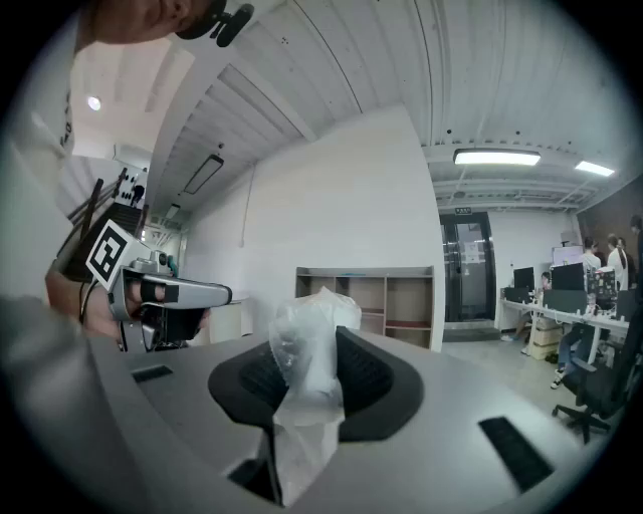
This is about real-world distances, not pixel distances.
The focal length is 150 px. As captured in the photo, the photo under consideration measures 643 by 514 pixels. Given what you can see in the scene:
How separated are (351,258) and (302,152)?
4.302 ft

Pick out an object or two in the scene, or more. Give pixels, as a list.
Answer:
- pack [306, 346]

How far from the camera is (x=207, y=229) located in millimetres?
2462

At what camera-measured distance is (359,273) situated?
996 mm

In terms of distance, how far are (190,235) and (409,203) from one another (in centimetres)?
447.6

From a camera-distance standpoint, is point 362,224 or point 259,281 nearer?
point 362,224

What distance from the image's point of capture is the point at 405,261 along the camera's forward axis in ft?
2.87

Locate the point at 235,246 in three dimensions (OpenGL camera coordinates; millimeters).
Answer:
(-1127, 104, -1813)

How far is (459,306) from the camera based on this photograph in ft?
8.21

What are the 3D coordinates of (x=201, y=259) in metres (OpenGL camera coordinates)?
(-2.273, -0.096, -2.410)

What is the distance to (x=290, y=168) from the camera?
153.1 cm

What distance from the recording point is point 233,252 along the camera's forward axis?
5.945 ft

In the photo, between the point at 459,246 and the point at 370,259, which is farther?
the point at 459,246

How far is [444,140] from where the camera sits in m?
1.31

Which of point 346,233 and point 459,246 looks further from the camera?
point 459,246

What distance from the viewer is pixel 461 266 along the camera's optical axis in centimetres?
260.9

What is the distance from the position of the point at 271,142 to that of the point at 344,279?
6.383ft

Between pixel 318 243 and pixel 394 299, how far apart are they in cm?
68.6
